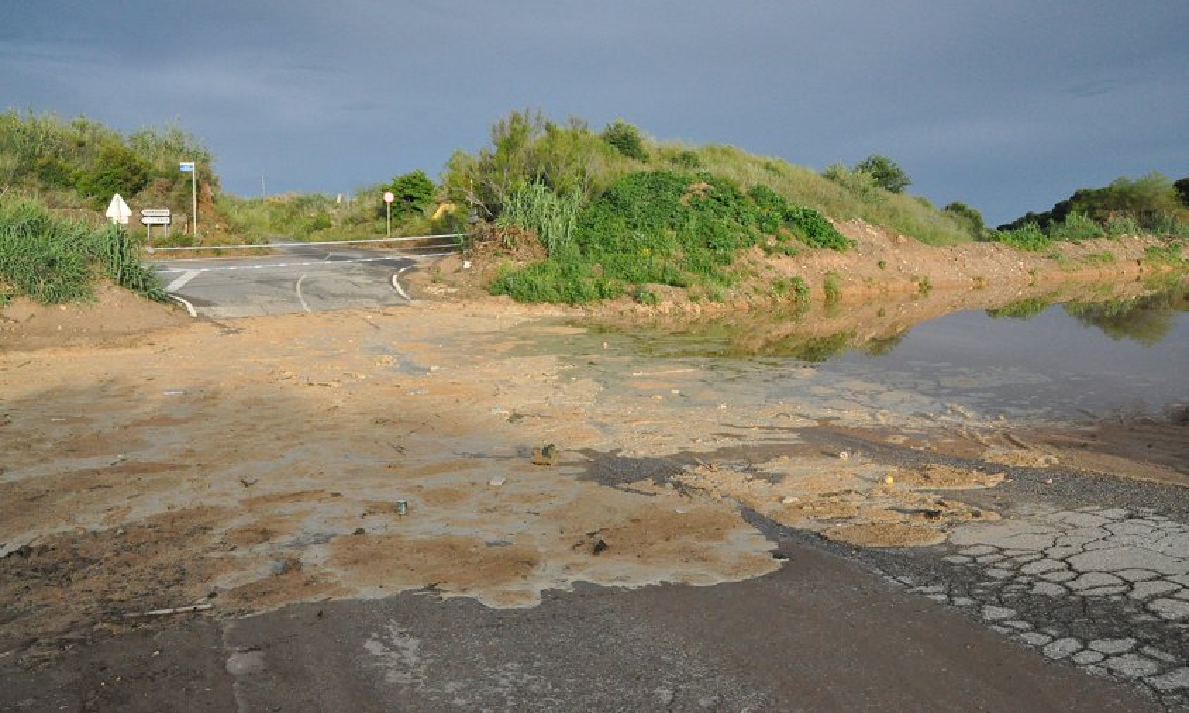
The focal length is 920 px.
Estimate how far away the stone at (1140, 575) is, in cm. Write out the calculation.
Opposite edges: (1117, 576), (1158, 573)
Physical size ≈ 25.1 cm
Size in the image = √((1158 − 1117)² + (576 − 573)²) = 41 px
Distance from the camera = focal length × physical size / size in the image = 920 × 25.1 / 41 = 563.2 cm
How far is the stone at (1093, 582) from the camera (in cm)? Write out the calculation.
Opposite edges: (1071, 585), (1118, 577)
Physical size ≈ 28.8 cm
Size in the image = √((1118 − 1071)² + (585 − 577)²) = 48 px
Distance from the camera = focal length × physical size / size in the image = 920 × 28.8 / 48 = 552.0 cm
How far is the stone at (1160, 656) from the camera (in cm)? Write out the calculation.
Opposite edges: (1137, 650), (1185, 664)
Physical size ≈ 25.3 cm
Size in the image = √((1185 − 1137)² + (664 − 650)²) = 50 px
Distance from the camera = focal length × physical size / size in the image = 920 × 25.3 / 50 = 465.5 cm
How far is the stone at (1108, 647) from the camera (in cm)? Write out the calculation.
Opposite edges: (1087, 647), (1134, 646)
Physical size ≈ 24.2 cm
Size in the image = √((1134 − 1087)² + (647 − 646)²) = 47 px
Distance from the camera = focal length × physical size / size in the image = 920 × 24.2 / 47 = 473.7 cm
